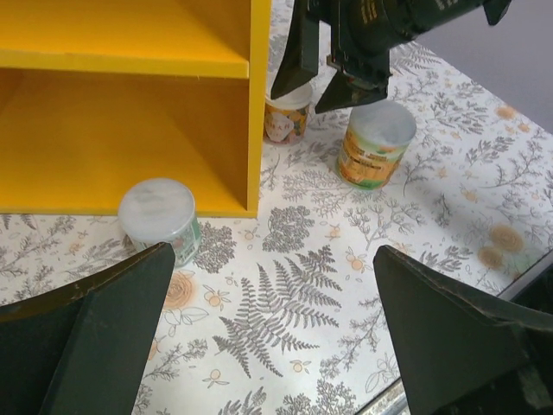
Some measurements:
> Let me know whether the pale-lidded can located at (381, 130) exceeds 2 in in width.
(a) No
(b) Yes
(b) Yes
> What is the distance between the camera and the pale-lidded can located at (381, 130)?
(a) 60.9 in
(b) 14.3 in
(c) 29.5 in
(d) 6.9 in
(b) 14.3 in
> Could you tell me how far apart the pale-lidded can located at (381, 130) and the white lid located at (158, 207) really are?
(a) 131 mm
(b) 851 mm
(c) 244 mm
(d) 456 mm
(c) 244 mm
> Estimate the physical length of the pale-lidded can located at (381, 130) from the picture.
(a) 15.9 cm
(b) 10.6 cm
(b) 10.6 cm
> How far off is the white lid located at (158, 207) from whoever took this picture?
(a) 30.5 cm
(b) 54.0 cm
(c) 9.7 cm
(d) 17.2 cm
(a) 30.5 cm
